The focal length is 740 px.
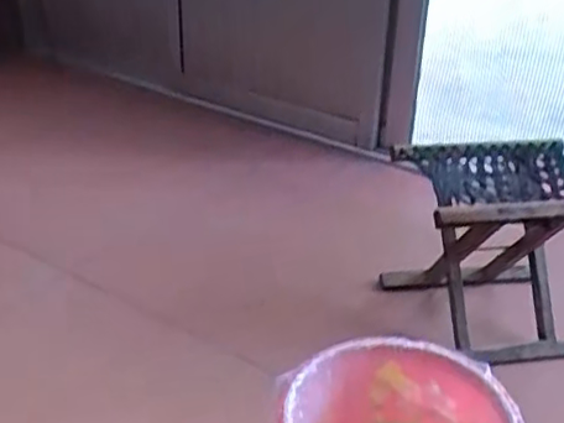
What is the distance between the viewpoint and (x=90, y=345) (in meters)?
1.362

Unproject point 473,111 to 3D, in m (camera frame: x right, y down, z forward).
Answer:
(0.607, -0.316, 2.328)

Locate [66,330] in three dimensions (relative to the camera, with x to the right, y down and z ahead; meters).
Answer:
(-0.398, 0.220, 1.370)

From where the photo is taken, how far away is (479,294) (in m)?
1.366

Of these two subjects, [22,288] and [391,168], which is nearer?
[22,288]

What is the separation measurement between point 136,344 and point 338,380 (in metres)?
0.607

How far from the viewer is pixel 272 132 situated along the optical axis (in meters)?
1.811

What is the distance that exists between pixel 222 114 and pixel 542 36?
118.4 cm

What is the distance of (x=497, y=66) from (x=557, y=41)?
235 mm

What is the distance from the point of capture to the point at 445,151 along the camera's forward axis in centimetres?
126.8

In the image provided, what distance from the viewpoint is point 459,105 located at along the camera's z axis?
228.0cm

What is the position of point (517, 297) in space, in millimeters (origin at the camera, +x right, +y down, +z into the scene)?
(434, 158, 1348)

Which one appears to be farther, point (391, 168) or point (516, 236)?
point (391, 168)

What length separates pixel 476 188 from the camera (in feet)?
3.739

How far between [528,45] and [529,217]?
1447 mm

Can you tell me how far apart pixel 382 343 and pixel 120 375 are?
0.674 metres

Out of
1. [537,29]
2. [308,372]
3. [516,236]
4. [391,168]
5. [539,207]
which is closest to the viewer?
[308,372]

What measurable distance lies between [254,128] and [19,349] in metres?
0.746

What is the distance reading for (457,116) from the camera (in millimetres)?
2279

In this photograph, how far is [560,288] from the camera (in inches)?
50.52

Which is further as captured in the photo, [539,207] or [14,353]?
[14,353]

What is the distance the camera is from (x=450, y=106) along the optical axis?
2.243 meters

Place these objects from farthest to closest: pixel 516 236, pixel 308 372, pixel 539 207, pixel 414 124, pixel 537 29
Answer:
1. pixel 537 29
2. pixel 414 124
3. pixel 516 236
4. pixel 539 207
5. pixel 308 372
